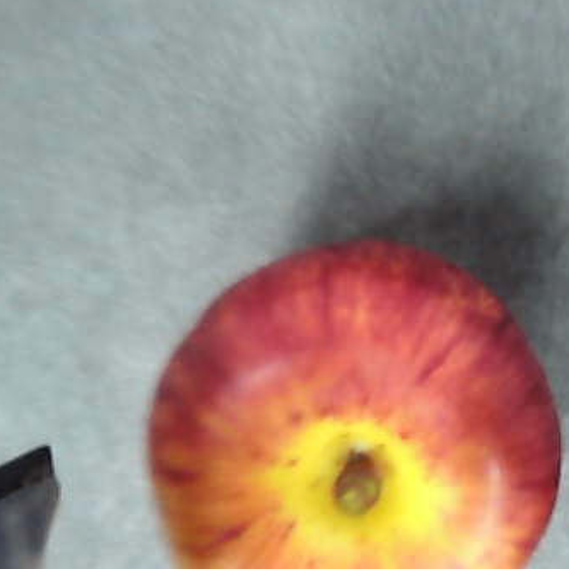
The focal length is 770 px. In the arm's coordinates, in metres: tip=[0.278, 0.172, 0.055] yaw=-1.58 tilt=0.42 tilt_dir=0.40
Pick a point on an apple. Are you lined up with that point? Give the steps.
Apple: pixel (354, 450)
Going straight down, the gripper lands at: (332, 469)
Offset right in the image ≈ 0.005 m
Offset up in the image ≈ 0.005 m
Image right, in the arm's axes = (cos(yaw), sin(yaw)) = (cos(-1.58), sin(-1.58)) = (-0.009, -1.000)
Image up, in the arm's axes = (-sin(yaw), cos(yaw)) = (1.000, -0.009)
Move = offset right × image right + offset up × image up = 0.005 × (-0.009, -1.000) + 0.005 × (1.000, -0.009) = (0.005, -0.005) m
Target = tip + move = (0.278, 0.172) + (0.005, -0.005) = (0.283, 0.167) m
Distance to move = √(0.005² + (-0.005)²) = 0.007 m
Lined up (within 0.02 m)? 0.007 < 0.02, so yes
